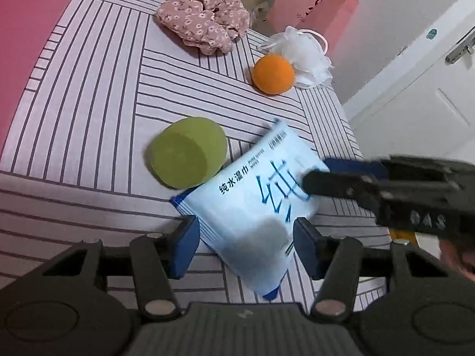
1. If y grows downward from the top of the photo, does the white-and-blue wet wipes pack have a bigger y than the orange sponge at x=274, y=74?
yes
2. To shove the pink paper bag at x=311, y=9 toward the middle of the image, which side of it do you press on, right or left?
right
3. In an unaltered print of this photo, which half, left or right, should you tell a friend to check for the part of the pink paper bag at x=311, y=9?
right
